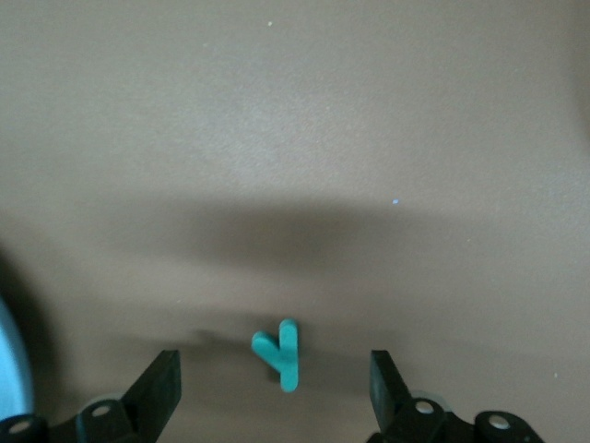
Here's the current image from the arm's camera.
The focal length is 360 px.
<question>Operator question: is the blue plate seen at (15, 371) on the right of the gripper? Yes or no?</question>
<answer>no</answer>
